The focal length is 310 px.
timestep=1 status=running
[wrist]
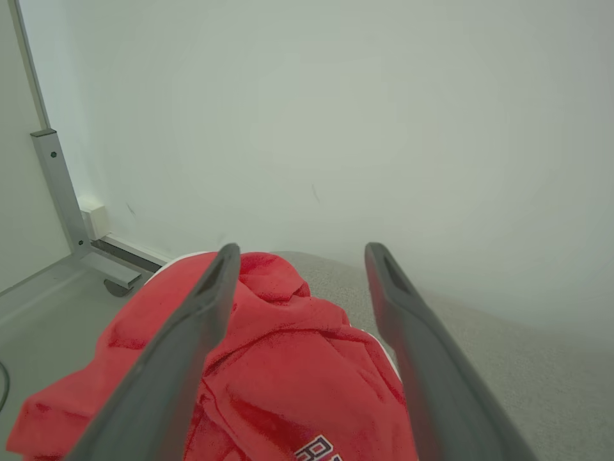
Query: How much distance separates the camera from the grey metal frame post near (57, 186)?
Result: 64.8cm.
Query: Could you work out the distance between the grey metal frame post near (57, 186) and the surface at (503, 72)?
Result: 84.1cm.
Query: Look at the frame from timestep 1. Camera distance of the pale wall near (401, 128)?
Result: 45.9cm.
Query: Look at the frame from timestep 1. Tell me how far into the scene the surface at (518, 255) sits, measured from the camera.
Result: 46.0cm.
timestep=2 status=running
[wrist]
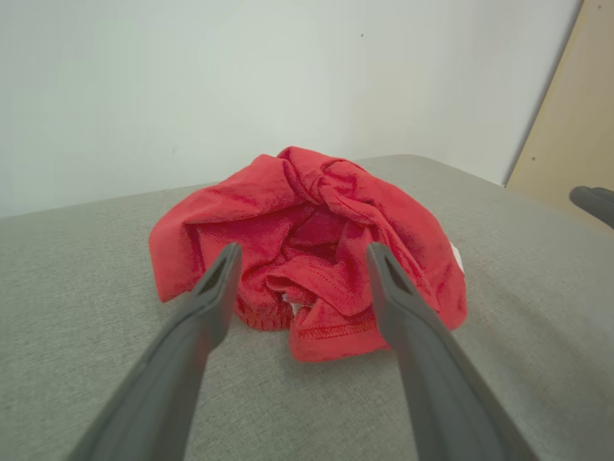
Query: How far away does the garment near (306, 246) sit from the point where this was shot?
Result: 22.4cm.
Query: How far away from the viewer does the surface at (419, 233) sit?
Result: 20.4cm.
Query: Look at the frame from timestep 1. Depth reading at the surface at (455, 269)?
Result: 49.9cm.
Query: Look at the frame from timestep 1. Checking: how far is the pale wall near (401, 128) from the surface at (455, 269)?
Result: 24.0cm.
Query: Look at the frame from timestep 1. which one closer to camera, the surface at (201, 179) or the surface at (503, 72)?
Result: The surface at (503, 72).
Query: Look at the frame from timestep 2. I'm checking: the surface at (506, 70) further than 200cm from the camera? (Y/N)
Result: N.
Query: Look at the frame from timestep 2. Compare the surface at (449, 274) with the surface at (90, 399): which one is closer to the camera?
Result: The surface at (90, 399).
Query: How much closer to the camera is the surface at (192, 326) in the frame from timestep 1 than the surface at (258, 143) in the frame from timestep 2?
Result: 54.6cm.
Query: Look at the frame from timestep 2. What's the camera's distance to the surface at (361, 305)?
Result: 18.0cm.
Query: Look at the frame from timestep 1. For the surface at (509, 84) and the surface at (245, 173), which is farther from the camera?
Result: The surface at (245, 173).
